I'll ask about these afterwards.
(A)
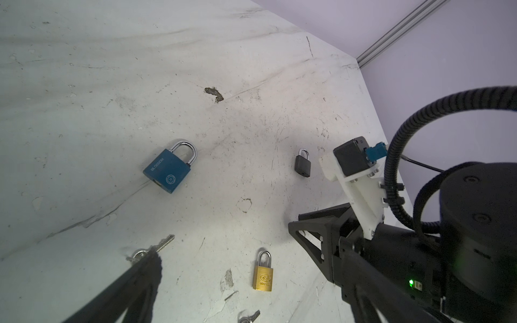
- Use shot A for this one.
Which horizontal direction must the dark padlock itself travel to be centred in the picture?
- right
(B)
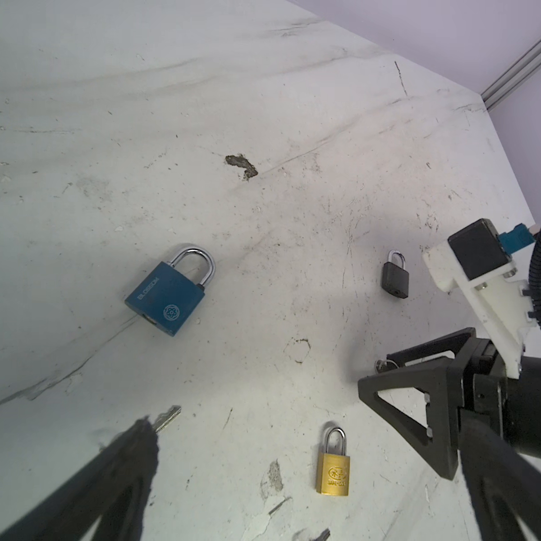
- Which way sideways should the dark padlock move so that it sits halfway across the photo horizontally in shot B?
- right
